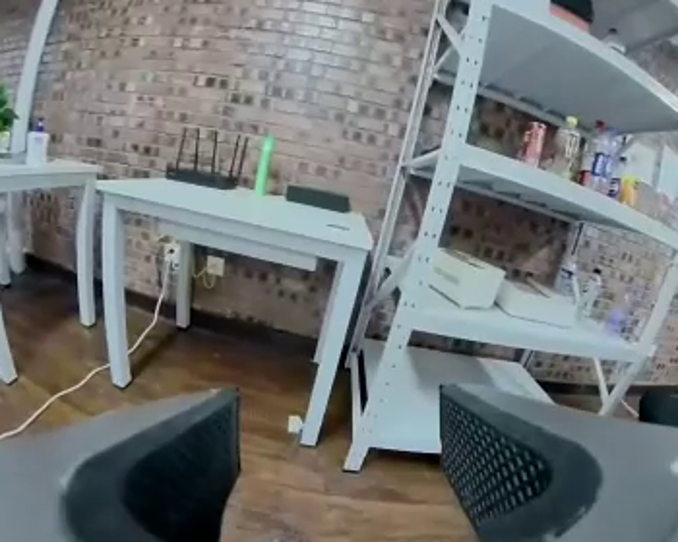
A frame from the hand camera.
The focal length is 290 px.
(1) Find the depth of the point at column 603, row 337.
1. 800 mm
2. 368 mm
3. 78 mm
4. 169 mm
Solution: 1
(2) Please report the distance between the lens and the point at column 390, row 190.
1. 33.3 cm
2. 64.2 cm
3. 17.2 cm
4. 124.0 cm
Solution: 4
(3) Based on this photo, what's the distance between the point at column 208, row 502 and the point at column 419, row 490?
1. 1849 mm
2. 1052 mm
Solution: 2
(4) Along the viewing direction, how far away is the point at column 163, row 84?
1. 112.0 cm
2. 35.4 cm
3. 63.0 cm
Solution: 1
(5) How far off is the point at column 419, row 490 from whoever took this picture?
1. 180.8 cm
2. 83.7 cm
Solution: 2
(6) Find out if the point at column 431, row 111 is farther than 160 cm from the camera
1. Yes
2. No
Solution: 2
